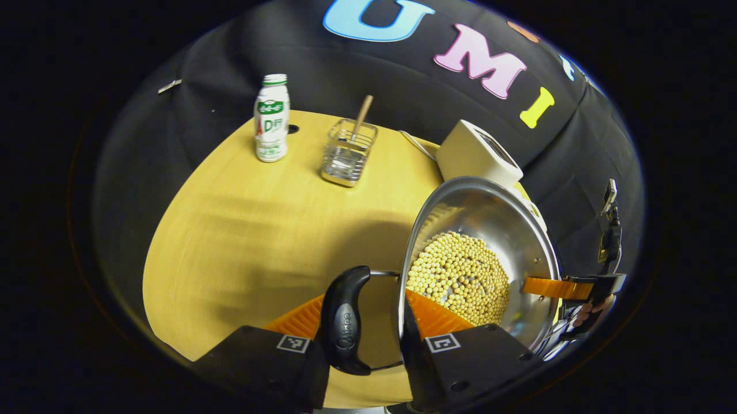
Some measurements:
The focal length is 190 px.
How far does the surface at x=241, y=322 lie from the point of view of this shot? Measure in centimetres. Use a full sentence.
Seen from the camera, the surface at x=241, y=322 lies at a depth of 14.7 centimetres.

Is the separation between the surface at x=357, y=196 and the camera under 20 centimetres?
No

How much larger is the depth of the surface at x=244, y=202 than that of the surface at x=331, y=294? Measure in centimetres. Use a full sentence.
The surface at x=244, y=202 is farther from the camera than the surface at x=331, y=294 by 15.4 centimetres.

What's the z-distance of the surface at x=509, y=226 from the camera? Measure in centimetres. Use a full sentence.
Seen from the camera, the surface at x=509, y=226 lies at a depth of 23.0 centimetres.

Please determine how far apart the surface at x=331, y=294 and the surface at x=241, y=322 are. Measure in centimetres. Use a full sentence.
A straight line from the surface at x=331, y=294 to the surface at x=241, y=322 would be 17.5 centimetres long.

